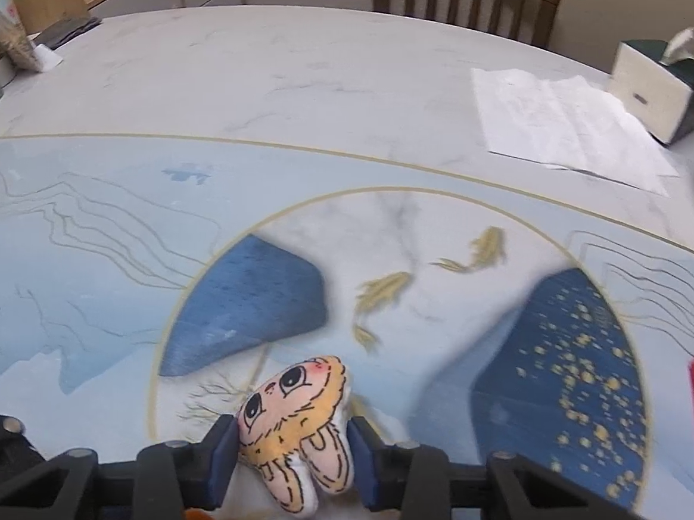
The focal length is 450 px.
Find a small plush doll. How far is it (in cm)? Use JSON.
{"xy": [292, 424], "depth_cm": 13.4}
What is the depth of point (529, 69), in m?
0.352
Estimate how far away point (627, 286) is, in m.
0.211
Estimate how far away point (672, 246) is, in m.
0.226
